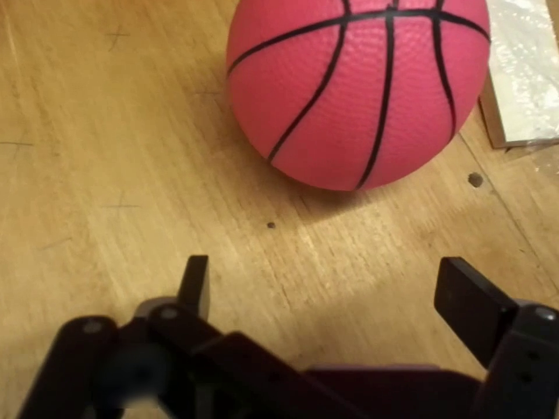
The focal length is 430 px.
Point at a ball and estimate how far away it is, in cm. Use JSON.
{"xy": [357, 71], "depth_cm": 15.4}
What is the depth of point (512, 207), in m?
0.260
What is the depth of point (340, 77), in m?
0.156
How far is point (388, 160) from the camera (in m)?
0.178
